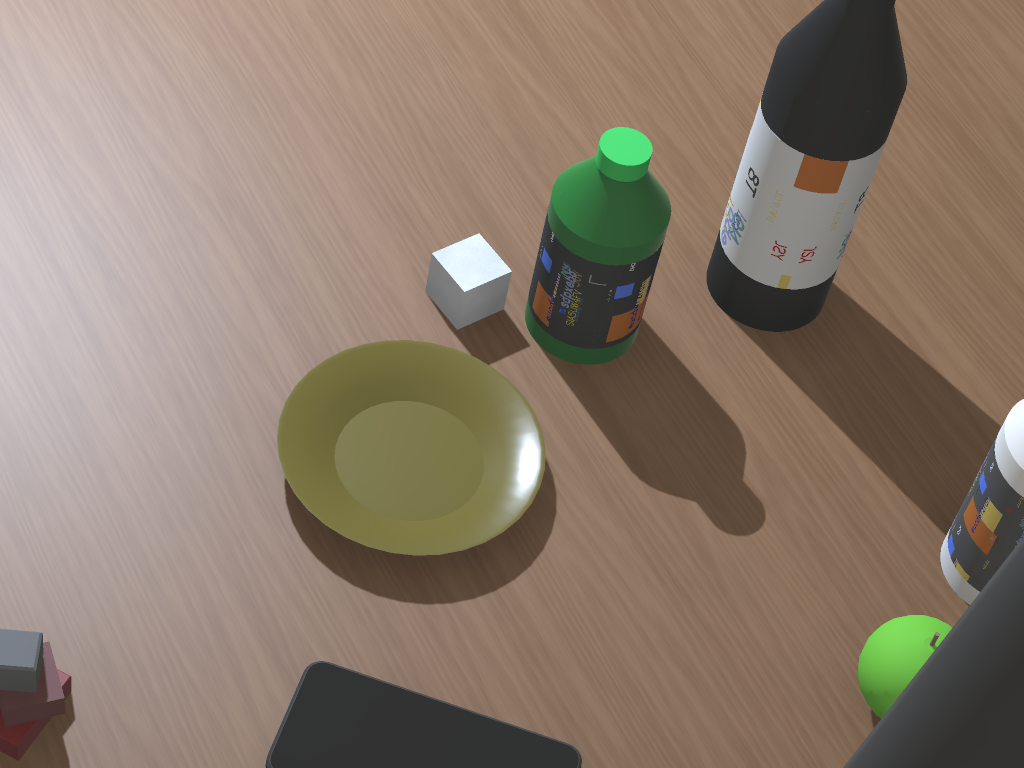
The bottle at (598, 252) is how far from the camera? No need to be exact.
127cm

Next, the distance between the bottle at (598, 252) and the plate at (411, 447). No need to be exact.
15cm

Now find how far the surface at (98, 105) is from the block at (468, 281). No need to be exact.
28cm

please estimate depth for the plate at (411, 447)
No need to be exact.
128cm

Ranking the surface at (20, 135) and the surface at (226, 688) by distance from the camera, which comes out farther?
the surface at (20, 135)

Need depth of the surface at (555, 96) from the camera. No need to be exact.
149cm

